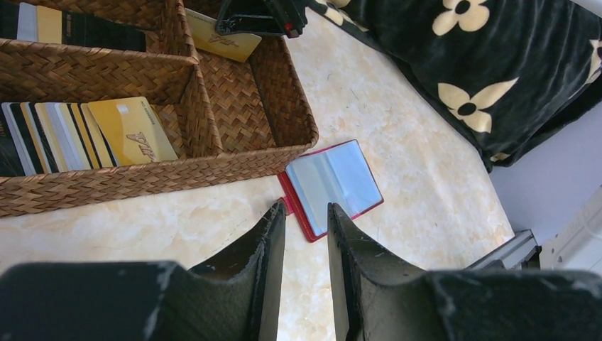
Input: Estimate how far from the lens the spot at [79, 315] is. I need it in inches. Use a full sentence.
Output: From the viewpoint of this photo, the spot at [79, 315] is 1.2 in away.
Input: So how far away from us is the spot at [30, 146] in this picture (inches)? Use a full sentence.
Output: The distance between the lens and the spot at [30, 146] is 9.0 in.
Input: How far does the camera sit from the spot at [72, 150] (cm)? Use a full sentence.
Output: The z-distance from the camera to the spot at [72, 150] is 24.4 cm.
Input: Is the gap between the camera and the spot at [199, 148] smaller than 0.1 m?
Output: No.
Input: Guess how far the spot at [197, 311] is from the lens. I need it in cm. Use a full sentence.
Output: Measured from the camera, the spot at [197, 311] is 4.1 cm away.
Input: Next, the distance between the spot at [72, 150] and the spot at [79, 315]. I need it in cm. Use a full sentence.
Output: The vector from the spot at [72, 150] to the spot at [79, 315] has a length of 27.2 cm.
